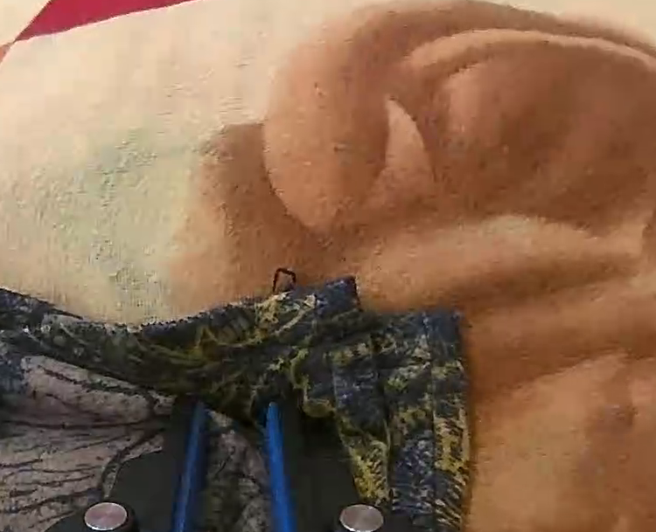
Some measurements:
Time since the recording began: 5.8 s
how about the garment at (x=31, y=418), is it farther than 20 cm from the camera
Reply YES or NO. NO.
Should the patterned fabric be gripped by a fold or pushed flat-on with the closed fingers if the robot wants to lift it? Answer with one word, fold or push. Fold
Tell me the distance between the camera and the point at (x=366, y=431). ~10.4 cm.
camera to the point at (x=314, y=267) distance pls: ~12.1 cm.
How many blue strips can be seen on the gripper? Two blue strips
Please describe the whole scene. A gripper with dark fingers reaches in from the bottom edge over a crumpled piece of fabric patterned in dark blue and yellow. The fabric lies on a soft-looking surface printed with large brown and tan shapes on a cream background. A strip of red shows at the top left.
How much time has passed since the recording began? 5.8 seconds have passed since the recording began.
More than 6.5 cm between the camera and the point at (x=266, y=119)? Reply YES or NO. YES.
